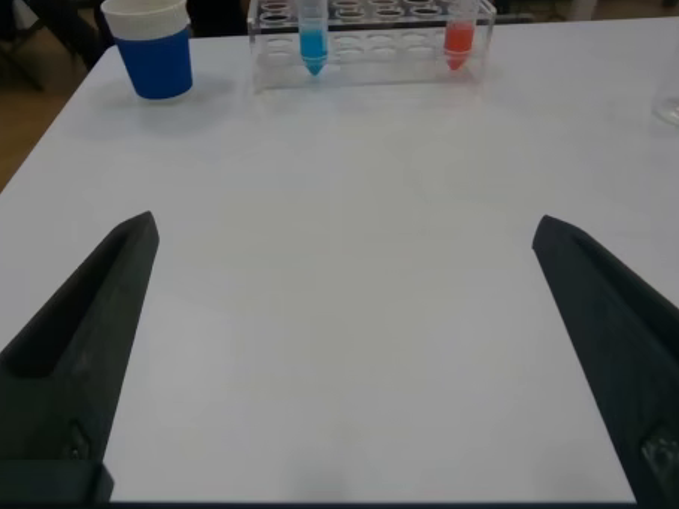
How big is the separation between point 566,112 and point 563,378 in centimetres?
30.4

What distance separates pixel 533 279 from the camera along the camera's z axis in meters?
0.304

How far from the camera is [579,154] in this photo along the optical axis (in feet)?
1.347

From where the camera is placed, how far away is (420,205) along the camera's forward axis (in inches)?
14.08

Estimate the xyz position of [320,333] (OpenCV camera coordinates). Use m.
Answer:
(-0.011, 0.044, 0.271)

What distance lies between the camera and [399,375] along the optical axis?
0.253 metres

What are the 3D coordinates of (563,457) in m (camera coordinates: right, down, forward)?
(0.101, 0.092, 0.225)

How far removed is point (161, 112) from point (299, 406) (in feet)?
1.118

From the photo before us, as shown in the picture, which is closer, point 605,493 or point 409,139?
point 605,493

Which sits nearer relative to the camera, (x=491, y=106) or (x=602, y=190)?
(x=602, y=190)

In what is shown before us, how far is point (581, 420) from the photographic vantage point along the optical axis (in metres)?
0.238

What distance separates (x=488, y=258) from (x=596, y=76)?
1.088ft

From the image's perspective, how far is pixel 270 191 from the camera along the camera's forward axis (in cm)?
36.6

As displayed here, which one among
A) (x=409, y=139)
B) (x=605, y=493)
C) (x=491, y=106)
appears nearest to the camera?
(x=605, y=493)

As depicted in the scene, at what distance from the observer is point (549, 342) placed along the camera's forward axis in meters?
0.271

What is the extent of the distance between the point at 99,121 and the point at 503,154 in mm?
370

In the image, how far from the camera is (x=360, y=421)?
0.769ft

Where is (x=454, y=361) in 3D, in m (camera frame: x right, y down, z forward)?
(0.060, 0.057, 0.260)

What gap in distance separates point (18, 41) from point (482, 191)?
2.732 m

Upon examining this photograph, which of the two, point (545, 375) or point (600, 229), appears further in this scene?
point (600, 229)

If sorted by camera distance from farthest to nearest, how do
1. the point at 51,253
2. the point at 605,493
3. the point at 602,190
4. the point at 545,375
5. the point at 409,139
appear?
1. the point at 409,139
2. the point at 602,190
3. the point at 51,253
4. the point at 545,375
5. the point at 605,493

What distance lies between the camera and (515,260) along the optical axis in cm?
31.7

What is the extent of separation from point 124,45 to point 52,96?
6.286 ft
